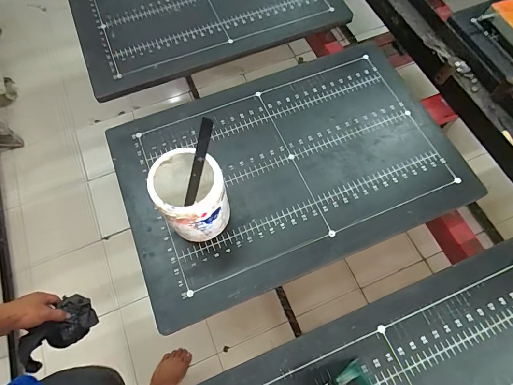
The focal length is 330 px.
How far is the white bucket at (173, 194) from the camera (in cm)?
50.3
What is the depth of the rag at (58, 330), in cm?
66.2
